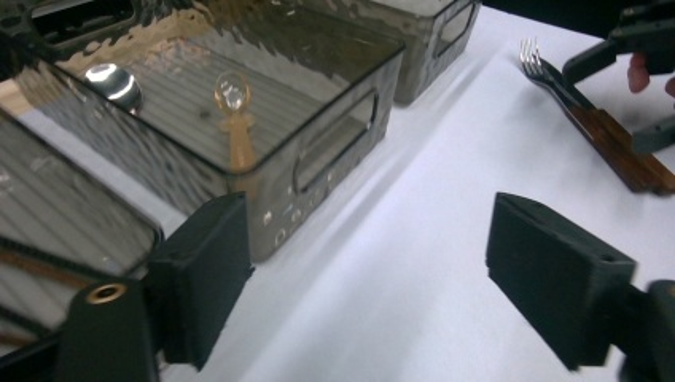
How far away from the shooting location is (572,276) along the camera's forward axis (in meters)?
0.068

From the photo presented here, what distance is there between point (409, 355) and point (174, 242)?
145 millimetres

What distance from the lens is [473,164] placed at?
0.265 meters

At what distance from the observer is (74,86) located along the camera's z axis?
0.616 ft

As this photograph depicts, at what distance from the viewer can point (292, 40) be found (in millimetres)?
277

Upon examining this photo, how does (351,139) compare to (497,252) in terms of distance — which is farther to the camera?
(351,139)

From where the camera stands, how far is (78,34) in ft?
0.950

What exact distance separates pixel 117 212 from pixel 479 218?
0.769ft

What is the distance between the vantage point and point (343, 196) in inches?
9.32

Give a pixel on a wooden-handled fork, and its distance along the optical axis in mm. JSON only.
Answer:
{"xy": [594, 120], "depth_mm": 297}

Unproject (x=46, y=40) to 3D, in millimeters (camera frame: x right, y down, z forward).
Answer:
(-232, -120, 274)

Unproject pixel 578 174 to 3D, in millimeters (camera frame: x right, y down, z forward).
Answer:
(187, -13, 266)

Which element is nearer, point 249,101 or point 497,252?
point 497,252

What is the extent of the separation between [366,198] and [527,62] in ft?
0.864

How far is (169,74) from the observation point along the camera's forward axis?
316 mm

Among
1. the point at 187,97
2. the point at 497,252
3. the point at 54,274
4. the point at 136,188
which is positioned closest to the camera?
the point at 497,252

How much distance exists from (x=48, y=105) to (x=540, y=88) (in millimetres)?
421

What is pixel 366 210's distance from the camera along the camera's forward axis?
0.230 metres
